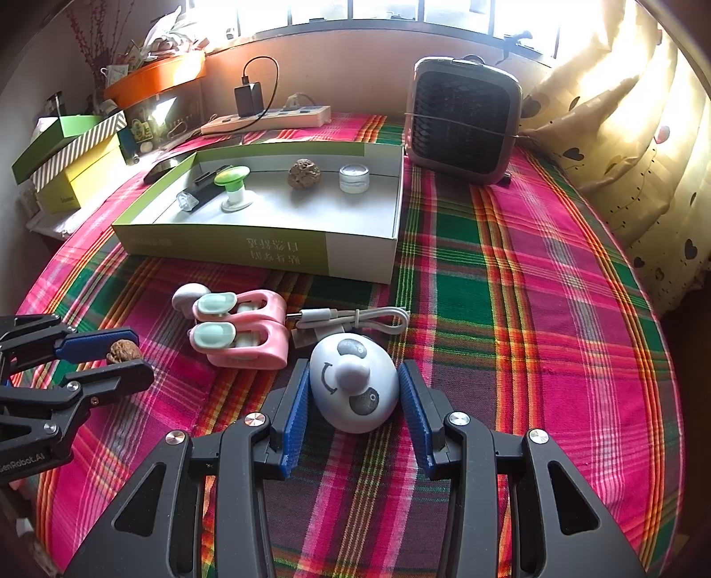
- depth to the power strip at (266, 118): 384 millimetres
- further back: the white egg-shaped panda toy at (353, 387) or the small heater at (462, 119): the small heater
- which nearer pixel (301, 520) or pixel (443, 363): pixel (301, 520)
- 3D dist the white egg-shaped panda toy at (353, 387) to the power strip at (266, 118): 472 millimetres
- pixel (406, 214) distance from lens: 215 millimetres
